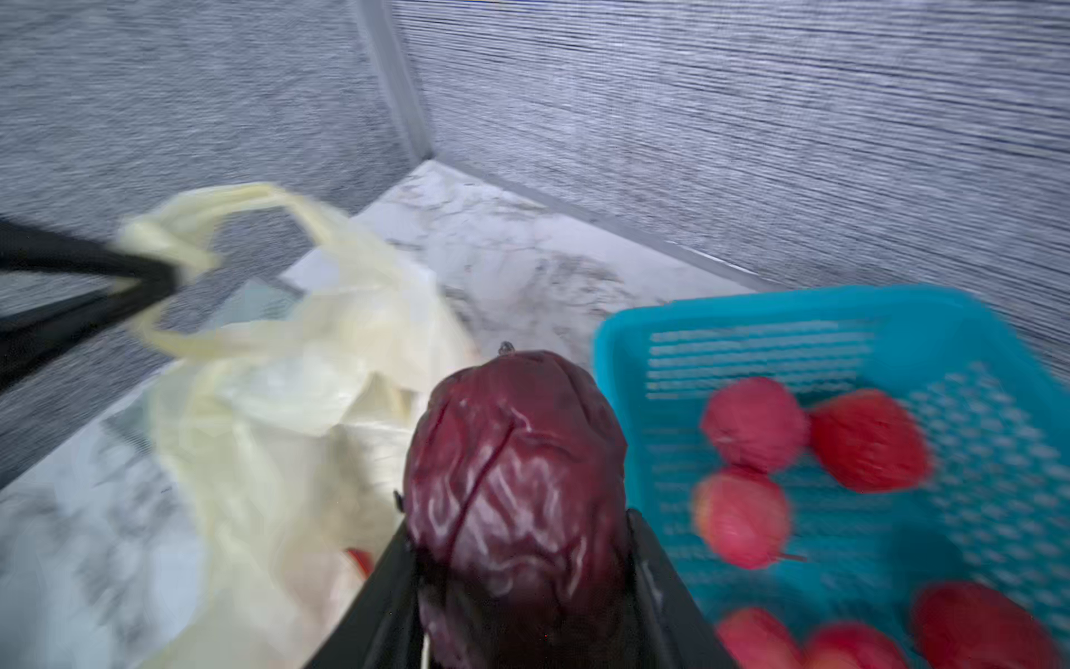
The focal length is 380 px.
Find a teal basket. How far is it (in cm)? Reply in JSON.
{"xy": [919, 342], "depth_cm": 28.5}
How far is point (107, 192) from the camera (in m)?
0.418
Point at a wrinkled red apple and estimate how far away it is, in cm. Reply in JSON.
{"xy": [741, 509], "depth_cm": 25.7}
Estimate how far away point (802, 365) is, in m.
0.307
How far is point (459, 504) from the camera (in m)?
0.073
